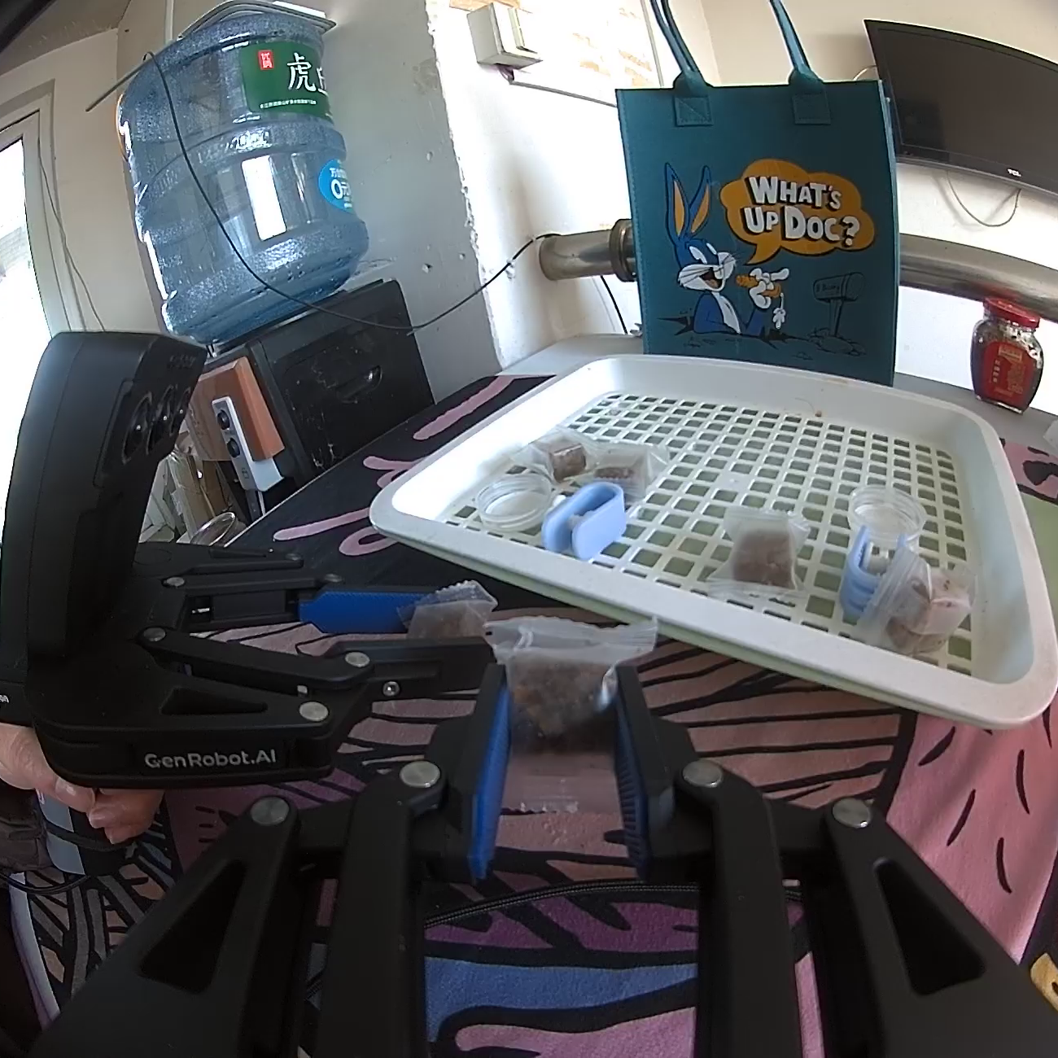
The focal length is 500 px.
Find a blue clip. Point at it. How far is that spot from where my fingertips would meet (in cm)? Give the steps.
Where the fingertips would meet: at (565, 687), depth ≈ 12.9 cm
Blue clip: at (588, 523), depth ≈ 21.3 cm
Ahead = object depth − fingertip depth = 21.3 − 12.9 = 8.4 cm
Right of the fingertips ≈ 1.0 cm
Down from the fingertips ≈ -4.8 cm
Distance = √(ahead² + right² + down²) = √(8.4² + 1.0² + (-4.8)²) = 9.7 cm
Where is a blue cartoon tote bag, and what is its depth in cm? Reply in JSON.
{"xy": [763, 192], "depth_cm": 33.5}
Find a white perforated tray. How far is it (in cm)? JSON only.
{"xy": [768, 439], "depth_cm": 29.0}
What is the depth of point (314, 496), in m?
0.35
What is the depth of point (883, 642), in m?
0.15
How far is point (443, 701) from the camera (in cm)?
18.7
